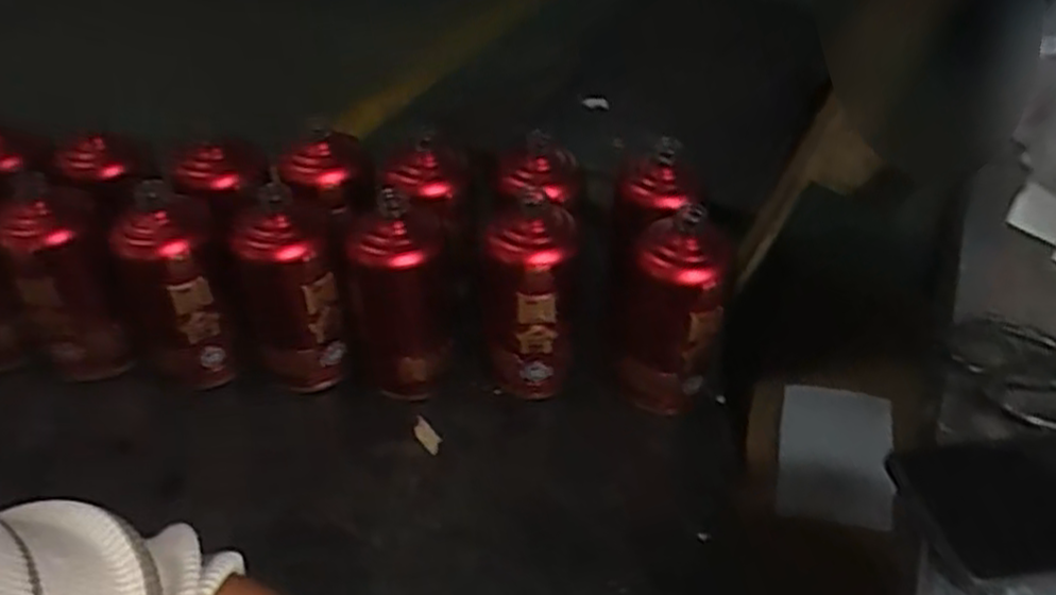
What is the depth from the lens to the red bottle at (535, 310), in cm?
66.6
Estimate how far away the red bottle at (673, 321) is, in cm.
64.6
